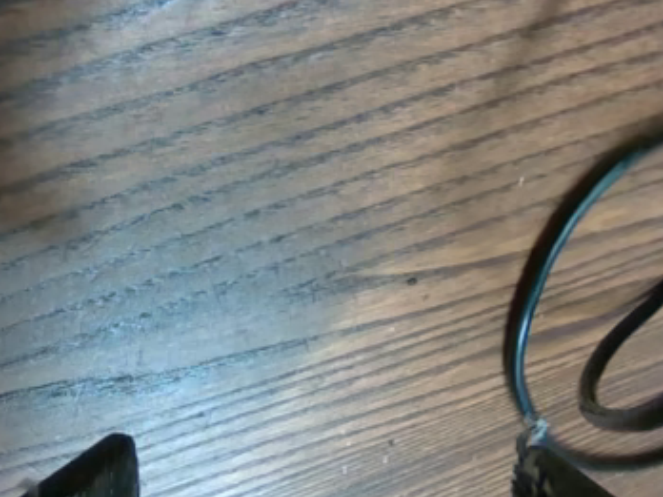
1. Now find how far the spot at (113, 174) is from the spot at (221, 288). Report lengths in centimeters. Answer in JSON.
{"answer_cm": 3.3}
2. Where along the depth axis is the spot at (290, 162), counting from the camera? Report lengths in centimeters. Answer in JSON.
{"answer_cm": 12.2}
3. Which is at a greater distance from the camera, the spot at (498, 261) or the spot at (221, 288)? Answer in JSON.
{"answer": "spot at (498, 261)"}
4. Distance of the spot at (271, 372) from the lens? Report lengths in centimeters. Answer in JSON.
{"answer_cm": 14.5}
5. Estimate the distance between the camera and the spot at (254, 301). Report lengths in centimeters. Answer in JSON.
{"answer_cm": 13.4}
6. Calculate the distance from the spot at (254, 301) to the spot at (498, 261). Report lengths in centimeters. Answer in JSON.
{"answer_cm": 6.4}
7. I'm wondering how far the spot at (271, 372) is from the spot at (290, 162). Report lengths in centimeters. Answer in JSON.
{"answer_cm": 5.2}
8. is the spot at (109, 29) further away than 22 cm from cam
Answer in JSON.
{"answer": false}
